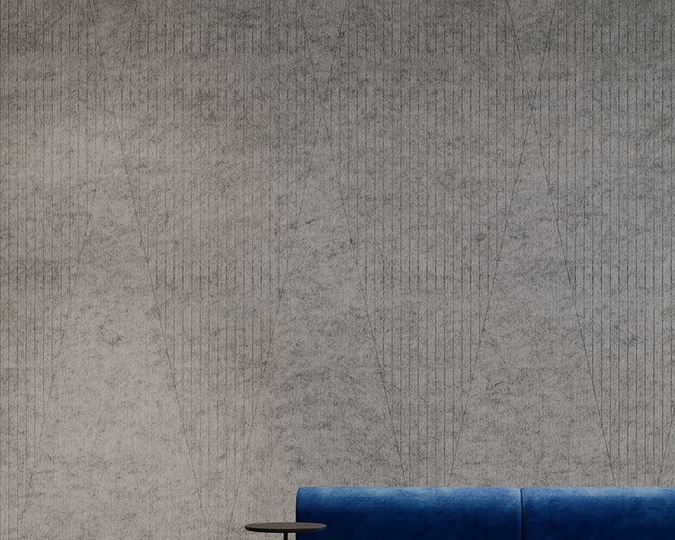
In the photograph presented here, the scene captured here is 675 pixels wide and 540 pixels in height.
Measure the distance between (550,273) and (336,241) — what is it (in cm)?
116

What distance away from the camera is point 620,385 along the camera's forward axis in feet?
24.4

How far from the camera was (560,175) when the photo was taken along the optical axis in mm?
7510

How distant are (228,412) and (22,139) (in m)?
1.84

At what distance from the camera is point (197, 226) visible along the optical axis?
7587 mm

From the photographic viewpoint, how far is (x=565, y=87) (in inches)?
296

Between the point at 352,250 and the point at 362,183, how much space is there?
0.36 meters

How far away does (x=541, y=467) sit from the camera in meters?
7.44

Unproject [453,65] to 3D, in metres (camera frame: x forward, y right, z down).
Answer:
(7.57, 0.63, -1.11)

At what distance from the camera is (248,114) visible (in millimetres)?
7602

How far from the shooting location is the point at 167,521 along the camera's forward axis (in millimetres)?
7534

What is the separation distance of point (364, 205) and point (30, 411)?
2.08 metres

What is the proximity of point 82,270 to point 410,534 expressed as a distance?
2.91 meters

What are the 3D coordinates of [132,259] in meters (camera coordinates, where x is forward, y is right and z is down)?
(7.60, -1.09, -0.06)

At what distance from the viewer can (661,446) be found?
7423mm

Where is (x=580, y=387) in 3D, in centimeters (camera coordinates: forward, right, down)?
(745, 129, 63)

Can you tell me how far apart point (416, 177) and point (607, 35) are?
51.3 inches

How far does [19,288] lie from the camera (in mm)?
7633
